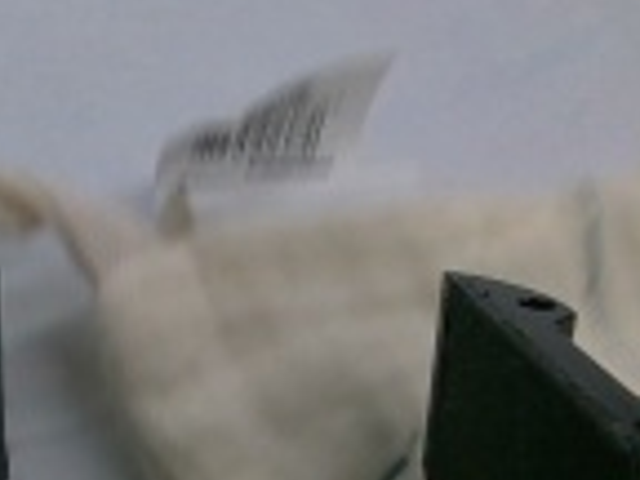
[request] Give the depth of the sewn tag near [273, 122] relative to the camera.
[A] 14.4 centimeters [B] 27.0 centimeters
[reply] A
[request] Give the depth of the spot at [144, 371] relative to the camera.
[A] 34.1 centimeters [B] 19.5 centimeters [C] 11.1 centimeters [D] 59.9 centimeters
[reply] C
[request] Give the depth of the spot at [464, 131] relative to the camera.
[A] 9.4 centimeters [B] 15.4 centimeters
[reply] B
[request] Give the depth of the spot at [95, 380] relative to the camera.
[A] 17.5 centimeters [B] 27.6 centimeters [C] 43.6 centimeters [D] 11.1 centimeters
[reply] D
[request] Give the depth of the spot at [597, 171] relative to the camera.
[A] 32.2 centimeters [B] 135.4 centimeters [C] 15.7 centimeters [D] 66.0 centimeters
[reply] C
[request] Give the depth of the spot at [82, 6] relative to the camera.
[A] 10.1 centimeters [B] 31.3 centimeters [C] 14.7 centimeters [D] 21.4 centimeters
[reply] C
